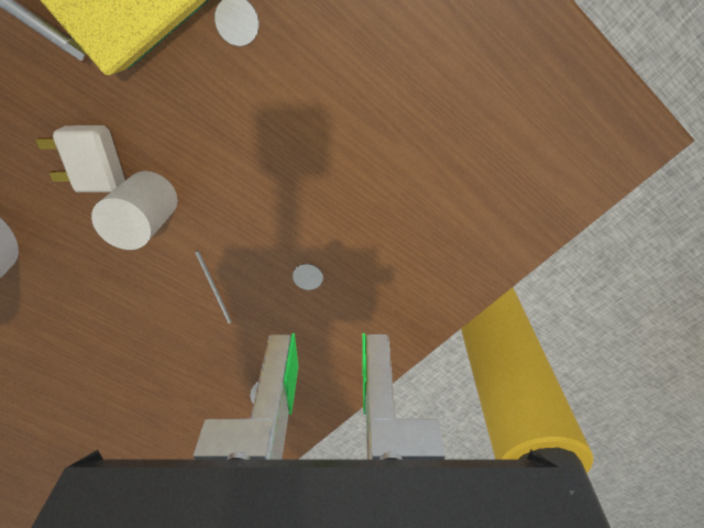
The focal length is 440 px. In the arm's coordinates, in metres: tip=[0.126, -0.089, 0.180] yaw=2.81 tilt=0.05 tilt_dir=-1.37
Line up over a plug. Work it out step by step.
Plug: at (86, 157)
Where the gripper would land: (348, 172)
Offset right in the picture ≈ -0.164 m
Offset up in the picture ≈ 0.018 m
Picture right, in the arm's axes = (cos(yaw), sin(yaw)) = (cos(2.81), sin(2.81)) = (-0.946, 0.326)
Picture up, in the arm's axes = (-sin(yaw), cos(yaw)) = (-0.326, -0.946)
Move = offset right * picture right + offset up * picture up = -0.164 * (-0.946, 0.326) + 0.018 * (-0.326, -0.946) = (0.149, -0.070) m
Goal = tip + move = (0.126, -0.089) + (0.149, -0.070) = (0.275, -0.159) m
Length of the move = sqrt(0.149^2 + (-0.070)^2) = 0.165 m
Lined up before moving (within 0.02 m)? 0.165 >= 0.02, so no
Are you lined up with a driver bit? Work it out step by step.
Driver bit: at (212, 285)
Where the gripper would land: (348, 172)
Offset right in the picture ≈ -0.109 m
Offset up in the picture ≈ -0.090 m
Picture right, in the arm's axes = (cos(yaw), sin(yaw)) = (cos(2.81), sin(2.81)) = (-0.946, 0.326)
Picture up, in the arm's axes = (-sin(yaw), cos(yaw)) = (-0.326, -0.946)
Move = offset right * picture right + offset up * picture up = -0.109 * (-0.946, 0.326) + (-0.090) * (-0.326, -0.946) = (0.132, 0.050) m
Goal = tip + move = (0.126, -0.089) + (0.132, 0.050) = (0.258, -0.039) m
Length of the move = sqrt(0.132^2 + 0.050^2) = 0.141 m
Lined up (within 0.02 m)? 0.141 >= 0.02, so no
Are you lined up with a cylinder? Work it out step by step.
Cylinder: at (134, 210)
Where the gripper would land: (348, 172)
Offset right in the picture ≈ -0.127 m
Offset up in the picture ≈ -0.006 m
Picture right, in the arm's axes = (cos(yaw), sin(yaw)) = (cos(2.81), sin(2.81)) = (-0.946, 0.326)
Picture up, in the arm's axes = (-sin(yaw), cos(yaw)) = (-0.326, -0.946)
Move = offset right * picture right + offset up * picture up = -0.127 * (-0.946, 0.326) + (-0.006) * (-0.326, -0.946) = (0.122, -0.036) m
Goal = tip + move = (0.126, -0.089) + (0.122, -0.036) = (0.248, -0.125) m
Length of the move = sqrt(0.122^2 + (-0.036)^2) = 0.127 m
Lined up (within 0.02 m)? 0.127 >= 0.02, so no
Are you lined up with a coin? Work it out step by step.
Coin: at (307, 276)
Where the gripper would land: (348, 172)
Offset right in the picture ≈ -0.033 m
Offset up in the picture ≈ -0.082 m
Picture right, in the arm's axes = (cos(yaw), sin(yaw)) = (cos(2.81), sin(2.81)) = (-0.946, 0.326)
Picture up, in the arm's axes = (-sin(yaw), cos(yaw)) = (-0.326, -0.946)
Move = offset right * picture right + offset up * picture up = -0.033 * (-0.946, 0.326) + (-0.082) * (-0.326, -0.946) = (0.058, 0.067) m
Goal = tip + move = (0.126, -0.089) + (0.058, 0.067) = (0.184, -0.022) m
Length of the move = sqrt(0.058^2 + 0.067^2) = 0.089 m
Lined up (within 0.02 m)? 0.089 >= 0.02, so no
